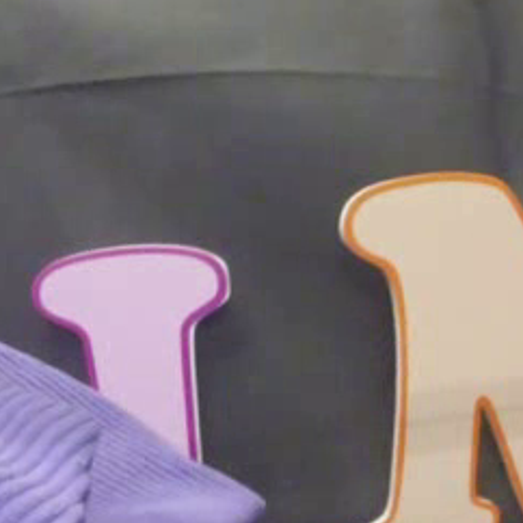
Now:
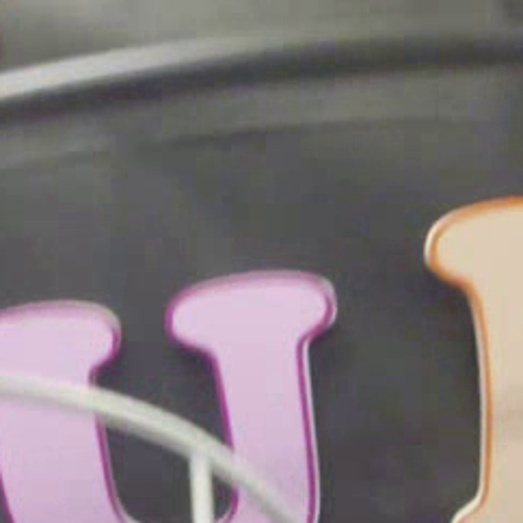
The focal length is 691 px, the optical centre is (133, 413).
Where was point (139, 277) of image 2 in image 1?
[8, 246]
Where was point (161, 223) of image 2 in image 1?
[40, 185]
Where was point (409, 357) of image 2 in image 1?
[316, 350]
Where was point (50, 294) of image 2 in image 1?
out of view
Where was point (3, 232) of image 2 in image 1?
out of view
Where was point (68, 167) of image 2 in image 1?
out of view
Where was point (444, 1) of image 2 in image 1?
out of view
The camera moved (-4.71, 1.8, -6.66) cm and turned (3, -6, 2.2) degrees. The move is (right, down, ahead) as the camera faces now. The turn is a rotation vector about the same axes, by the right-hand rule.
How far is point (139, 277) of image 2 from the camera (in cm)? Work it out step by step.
Match in image 1: (8, 246)
Lens distortion: too large to triangulate
Depth: about 53.0 cm
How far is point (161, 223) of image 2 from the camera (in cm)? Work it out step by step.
Match in image 1: (40, 185)
Lens distortion: too large to triangulate
Depth: about 52.0 cm
